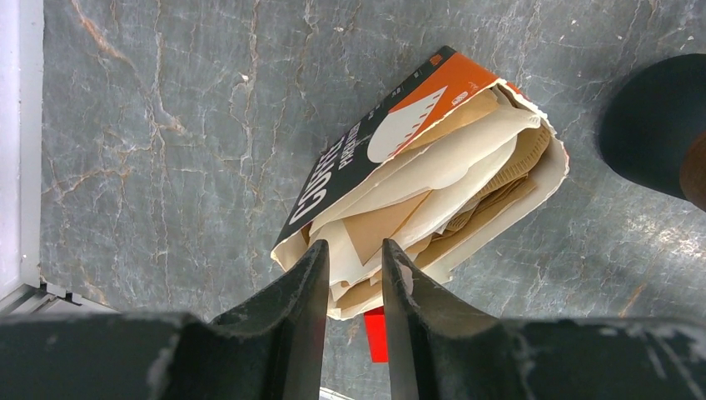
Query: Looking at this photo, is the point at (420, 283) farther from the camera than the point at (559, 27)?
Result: No.
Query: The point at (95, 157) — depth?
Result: 0.314m.
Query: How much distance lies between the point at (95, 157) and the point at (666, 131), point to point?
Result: 0.424m.
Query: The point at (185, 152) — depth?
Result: 0.303m.
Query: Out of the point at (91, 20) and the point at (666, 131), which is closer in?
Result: The point at (666, 131).
